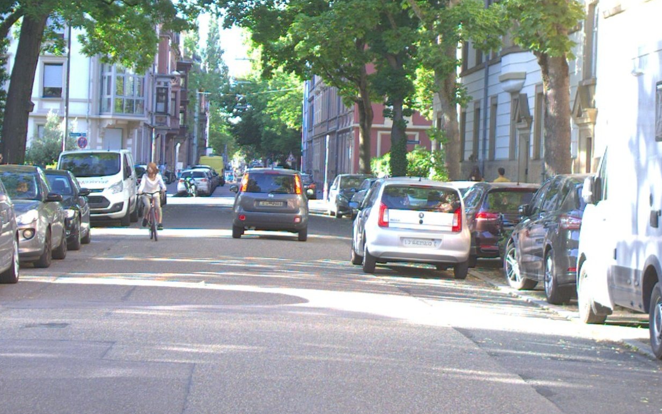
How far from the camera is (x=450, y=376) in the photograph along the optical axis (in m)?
13.9

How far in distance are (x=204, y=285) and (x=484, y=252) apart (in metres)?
9.56

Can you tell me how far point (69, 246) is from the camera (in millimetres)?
28145

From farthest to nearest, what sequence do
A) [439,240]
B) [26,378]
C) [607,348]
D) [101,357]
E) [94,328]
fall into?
[439,240] > [607,348] > [94,328] > [101,357] > [26,378]

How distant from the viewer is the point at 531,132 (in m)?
53.1

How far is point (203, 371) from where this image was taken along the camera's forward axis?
13.2 meters

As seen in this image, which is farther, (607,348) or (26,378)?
(607,348)

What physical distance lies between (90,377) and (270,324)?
4.96 m

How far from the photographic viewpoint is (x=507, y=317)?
67.6ft

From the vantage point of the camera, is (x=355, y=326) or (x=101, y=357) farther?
(x=355, y=326)

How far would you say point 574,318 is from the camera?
70.6ft

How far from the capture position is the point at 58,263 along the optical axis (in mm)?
26190

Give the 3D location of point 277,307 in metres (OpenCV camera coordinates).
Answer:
(-0.58, 1.06, 19.65)

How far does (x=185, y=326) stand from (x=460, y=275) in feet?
41.4

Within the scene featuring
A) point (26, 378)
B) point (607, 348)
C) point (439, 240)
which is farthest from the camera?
point (439, 240)

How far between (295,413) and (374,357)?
3641mm

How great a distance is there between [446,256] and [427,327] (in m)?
9.80

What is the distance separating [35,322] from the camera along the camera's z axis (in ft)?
55.2

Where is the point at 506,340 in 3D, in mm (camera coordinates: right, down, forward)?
(1650, 1249, 17435)

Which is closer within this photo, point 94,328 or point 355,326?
point 94,328

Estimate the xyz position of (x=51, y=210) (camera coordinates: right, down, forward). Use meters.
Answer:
(-3.98, 0.06, 26.05)

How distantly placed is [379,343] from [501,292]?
915cm

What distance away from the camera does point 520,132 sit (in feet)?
179
